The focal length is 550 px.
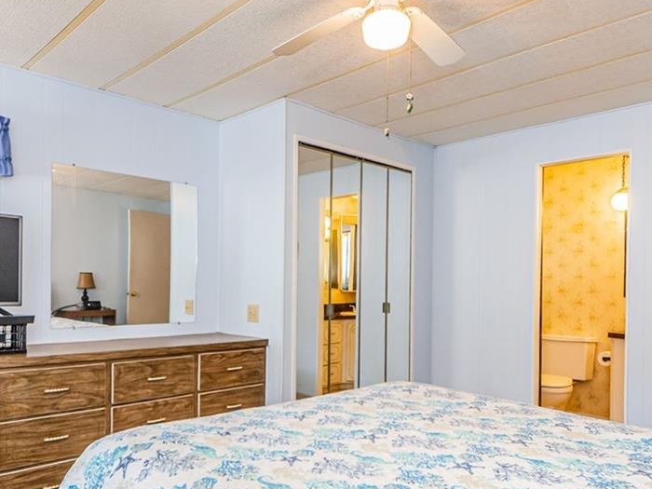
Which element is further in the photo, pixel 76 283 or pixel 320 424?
pixel 76 283

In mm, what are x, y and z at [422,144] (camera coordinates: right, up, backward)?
(769, 780, -4722)

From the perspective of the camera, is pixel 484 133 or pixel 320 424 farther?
pixel 484 133

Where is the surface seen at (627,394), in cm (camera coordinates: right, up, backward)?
(194, -100, -362)

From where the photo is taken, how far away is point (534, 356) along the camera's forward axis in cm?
405

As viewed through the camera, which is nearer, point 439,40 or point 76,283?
point 439,40

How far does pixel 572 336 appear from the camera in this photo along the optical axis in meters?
4.97

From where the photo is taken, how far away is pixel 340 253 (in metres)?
4.05

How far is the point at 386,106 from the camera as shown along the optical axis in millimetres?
3806

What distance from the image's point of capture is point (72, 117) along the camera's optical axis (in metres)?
3.31

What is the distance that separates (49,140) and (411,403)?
2507 millimetres

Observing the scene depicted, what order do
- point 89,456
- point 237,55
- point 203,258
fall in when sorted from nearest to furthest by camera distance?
point 89,456
point 237,55
point 203,258

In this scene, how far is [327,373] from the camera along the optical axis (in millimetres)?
3857

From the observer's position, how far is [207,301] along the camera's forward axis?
3.85 m

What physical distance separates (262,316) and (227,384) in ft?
1.76

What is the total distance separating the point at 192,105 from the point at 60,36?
1079 mm

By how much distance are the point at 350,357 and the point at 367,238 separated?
89cm

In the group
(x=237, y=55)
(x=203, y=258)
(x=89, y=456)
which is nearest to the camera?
(x=89, y=456)

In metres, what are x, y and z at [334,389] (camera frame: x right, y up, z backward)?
(0.05, -1.06, -3.88)

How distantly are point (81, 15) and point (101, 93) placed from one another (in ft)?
3.23

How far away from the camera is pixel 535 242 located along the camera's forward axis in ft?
13.5

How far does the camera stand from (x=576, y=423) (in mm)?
1988

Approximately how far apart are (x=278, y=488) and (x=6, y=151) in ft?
8.39
